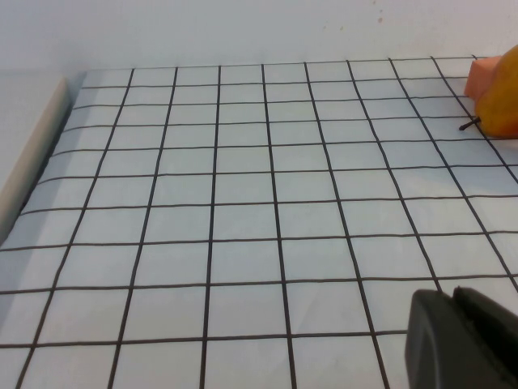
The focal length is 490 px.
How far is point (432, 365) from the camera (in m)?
0.080
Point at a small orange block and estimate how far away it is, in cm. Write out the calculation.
Pixel: (482, 68)
Edge pixels: (471, 98), (487, 58)
Apparent span = √((487 - 471)² + (98 - 58)²) = 43 px
Real span ≈ 3.9 cm
Depth = focal length × real span / apparent span = 490 × 3.9 / 43 = 44.4 cm
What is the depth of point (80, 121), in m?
0.433
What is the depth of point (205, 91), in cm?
47.3
